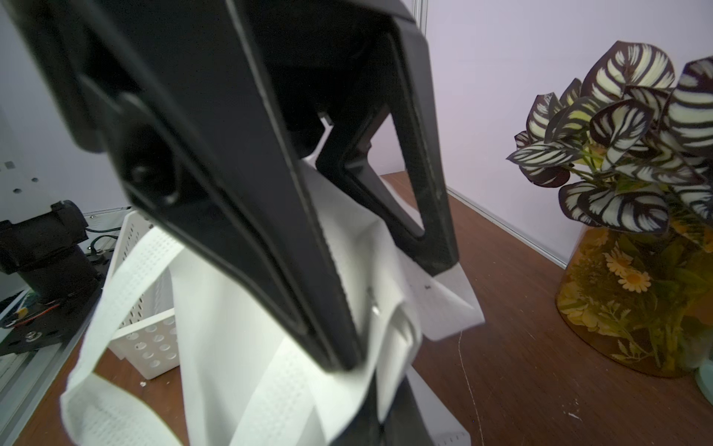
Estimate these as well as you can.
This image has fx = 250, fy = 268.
whats the distance gripper tips -> the amber vase -> 325 mm
